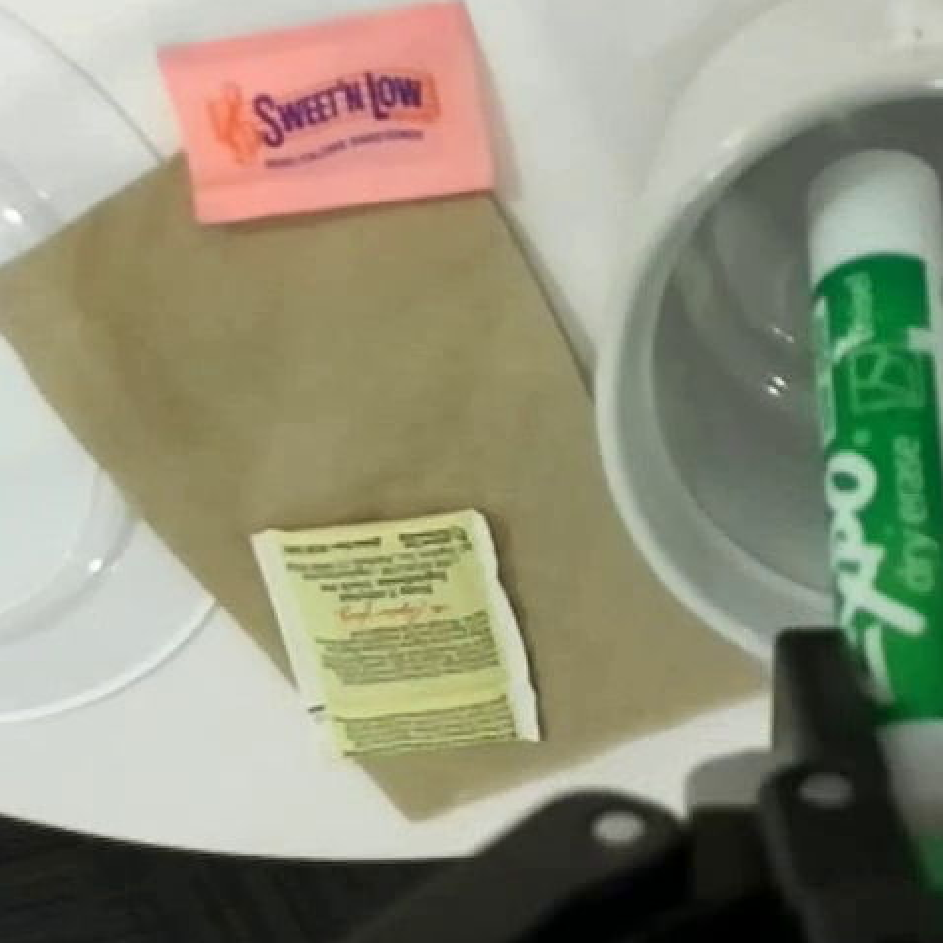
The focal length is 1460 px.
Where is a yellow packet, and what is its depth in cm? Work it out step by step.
Location: (405, 634)
Endpoints: (286, 648), (519, 623)
Size in the image = √((519 - 286)² + (648 - 623)²) = 234 px
Actual size ≈ 5.6 cm
Depth = focal length · actual size / size in the image = 1460 · 5.6 / 234 = 34.9 cm
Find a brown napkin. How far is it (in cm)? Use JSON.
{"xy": [358, 388], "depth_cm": 31.2}
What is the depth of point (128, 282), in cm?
30.1
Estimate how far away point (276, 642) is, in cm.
34.5
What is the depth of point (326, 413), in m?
0.315
